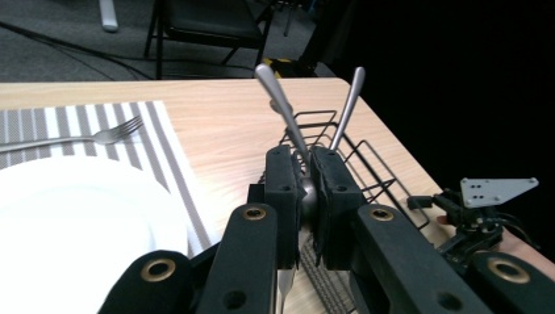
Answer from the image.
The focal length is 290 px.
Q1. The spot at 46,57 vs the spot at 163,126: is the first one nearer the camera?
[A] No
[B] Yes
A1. A

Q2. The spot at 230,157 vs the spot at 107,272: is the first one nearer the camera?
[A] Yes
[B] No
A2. B

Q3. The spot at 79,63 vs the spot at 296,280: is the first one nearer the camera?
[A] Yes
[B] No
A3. B

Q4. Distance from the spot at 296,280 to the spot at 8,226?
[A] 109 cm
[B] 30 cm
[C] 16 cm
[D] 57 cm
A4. B

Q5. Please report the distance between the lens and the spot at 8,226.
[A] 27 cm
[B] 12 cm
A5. A

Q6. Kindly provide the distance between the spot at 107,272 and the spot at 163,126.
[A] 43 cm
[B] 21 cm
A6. B

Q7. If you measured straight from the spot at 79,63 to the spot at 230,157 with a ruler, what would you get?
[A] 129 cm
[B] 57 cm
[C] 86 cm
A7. A

